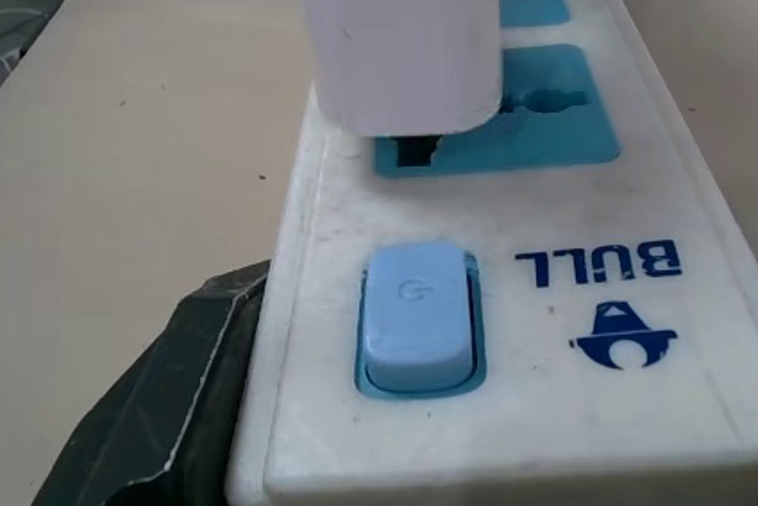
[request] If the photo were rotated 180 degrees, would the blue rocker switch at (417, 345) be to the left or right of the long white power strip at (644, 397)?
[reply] right
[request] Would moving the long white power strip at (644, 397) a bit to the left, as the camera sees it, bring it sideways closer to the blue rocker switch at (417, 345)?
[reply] yes
